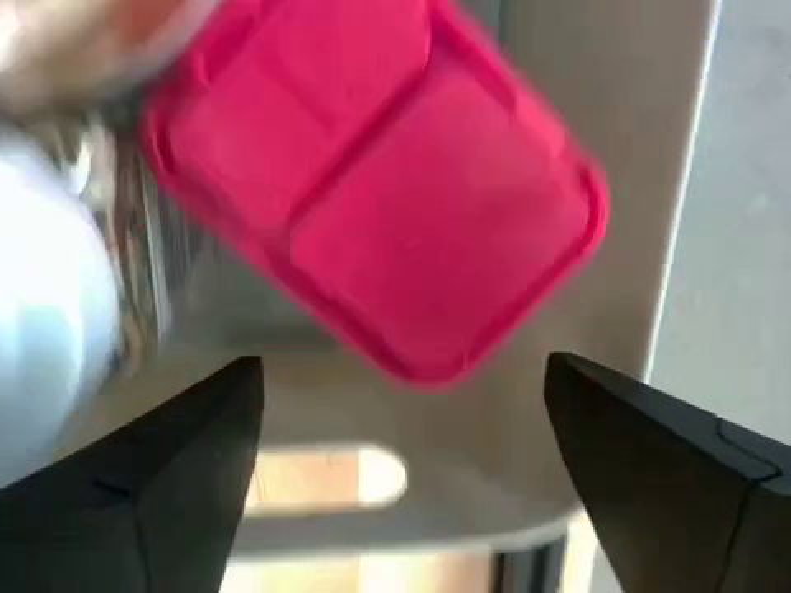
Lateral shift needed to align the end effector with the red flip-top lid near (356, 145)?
Left: 1.2 centimetres
